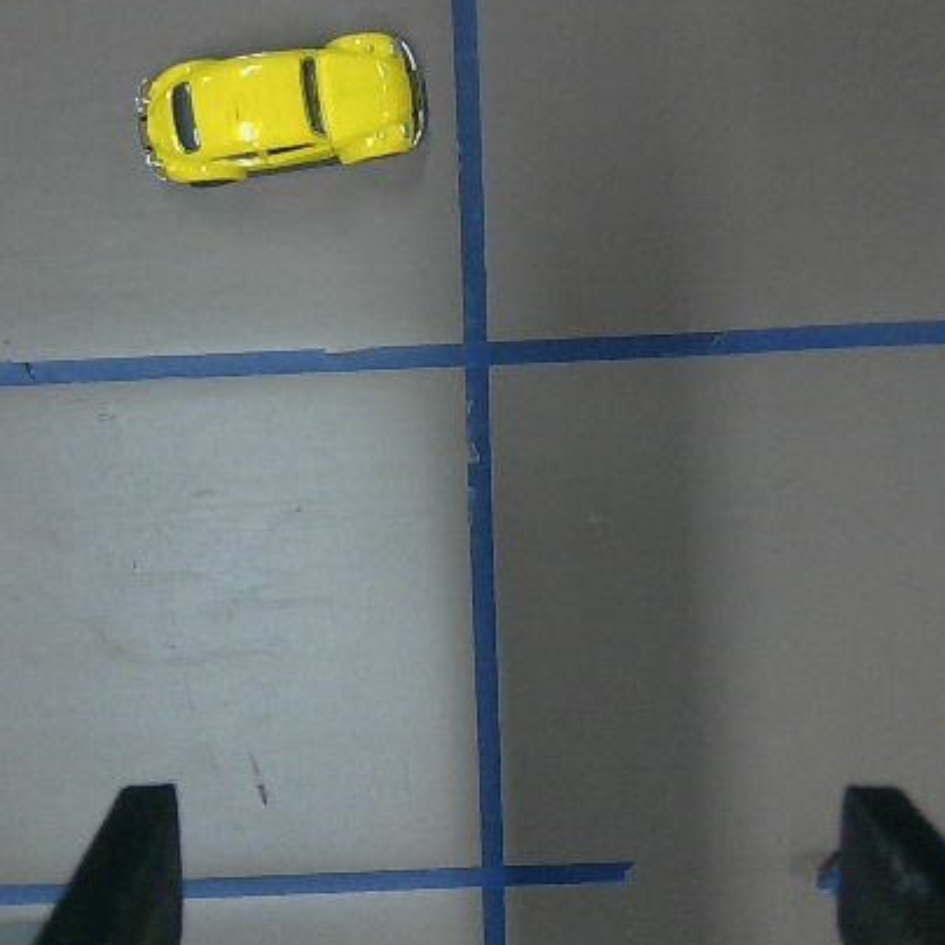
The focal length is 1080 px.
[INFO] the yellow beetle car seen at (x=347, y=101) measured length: 11.2 cm
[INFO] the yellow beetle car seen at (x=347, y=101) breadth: 4.4 cm
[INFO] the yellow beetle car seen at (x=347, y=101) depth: 41.8 cm
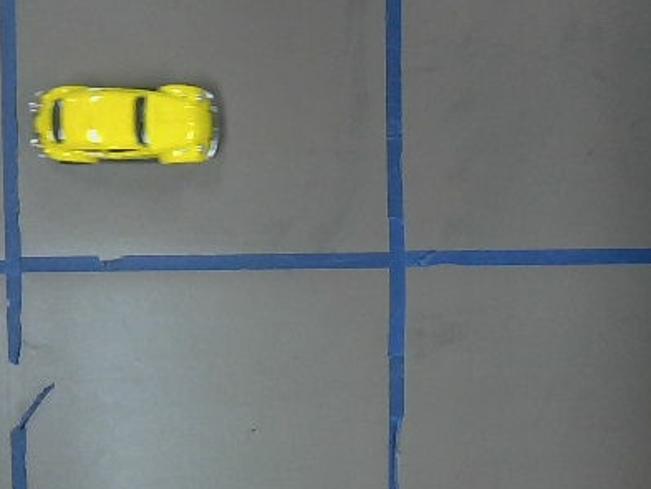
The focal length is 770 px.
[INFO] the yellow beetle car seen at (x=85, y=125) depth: 46.7 cm
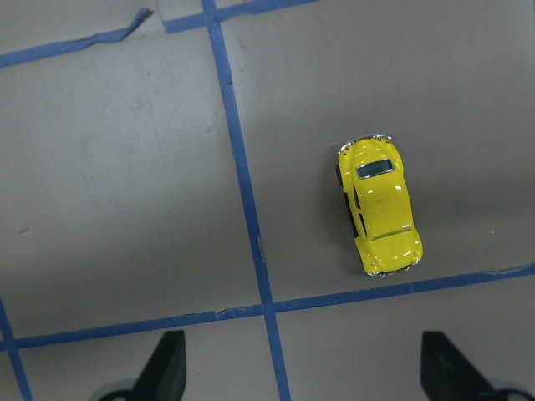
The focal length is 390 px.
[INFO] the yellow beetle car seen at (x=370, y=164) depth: 27.9 cm
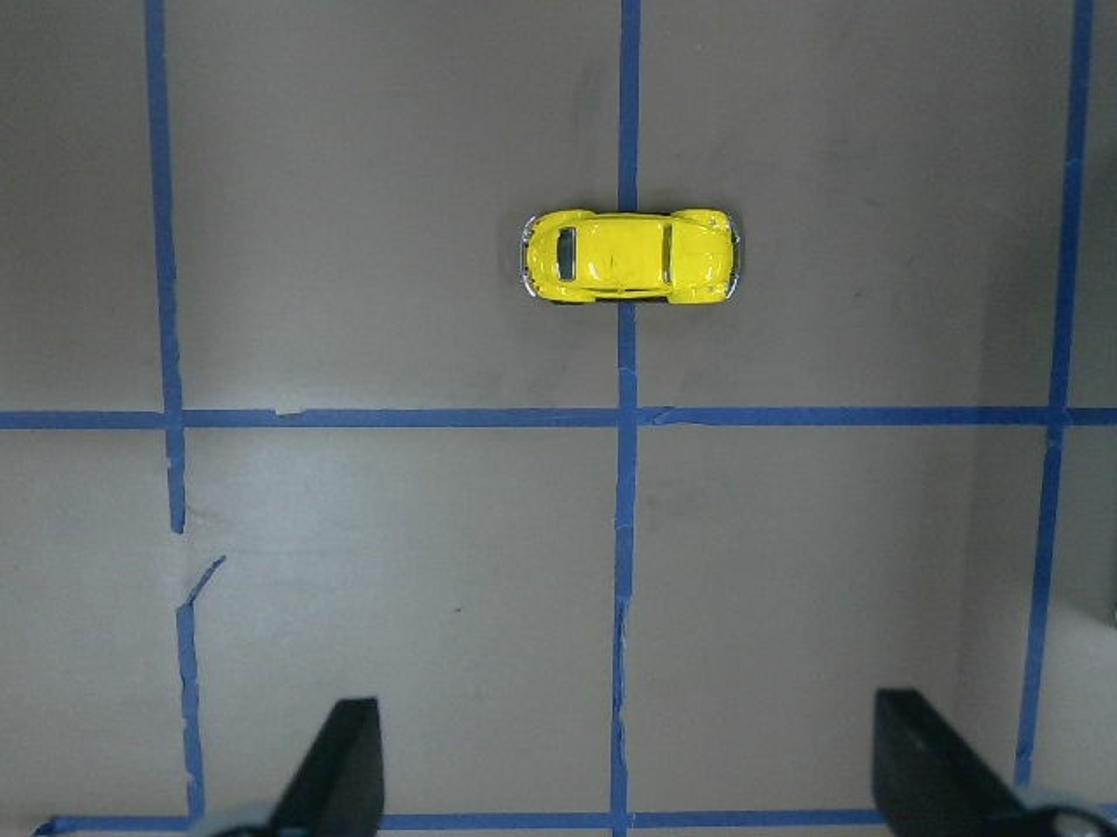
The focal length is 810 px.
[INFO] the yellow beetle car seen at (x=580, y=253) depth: 40.1 cm
